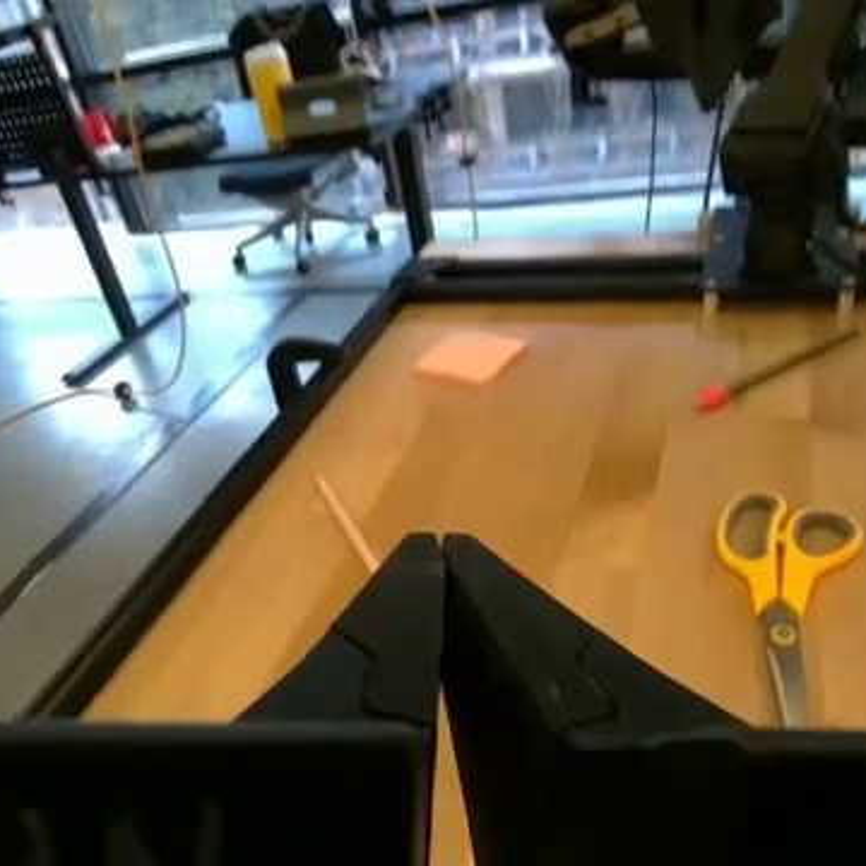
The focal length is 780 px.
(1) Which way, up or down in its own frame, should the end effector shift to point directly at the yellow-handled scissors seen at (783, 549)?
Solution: The gripper should go down.
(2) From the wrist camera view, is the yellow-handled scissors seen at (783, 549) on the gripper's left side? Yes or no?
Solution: No.
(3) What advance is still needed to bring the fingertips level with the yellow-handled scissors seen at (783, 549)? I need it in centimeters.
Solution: The yellow-handled scissors seen at (783, 549): 30.2 cm.
